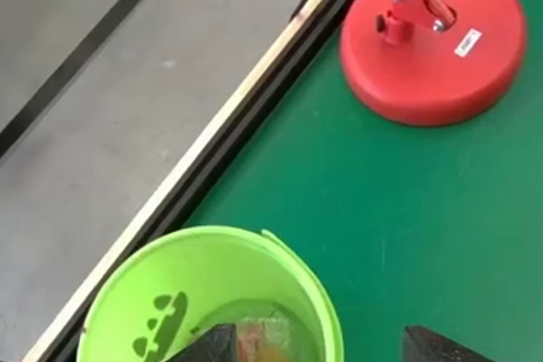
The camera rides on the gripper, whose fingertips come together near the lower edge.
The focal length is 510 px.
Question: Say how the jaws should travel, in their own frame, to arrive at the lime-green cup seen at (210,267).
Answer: 5.4 cm to the left; 6.6 cm down; 22.2 cm forward

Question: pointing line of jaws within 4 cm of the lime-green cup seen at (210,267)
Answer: No

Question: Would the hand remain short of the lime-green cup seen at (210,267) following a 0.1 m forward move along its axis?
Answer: Yes

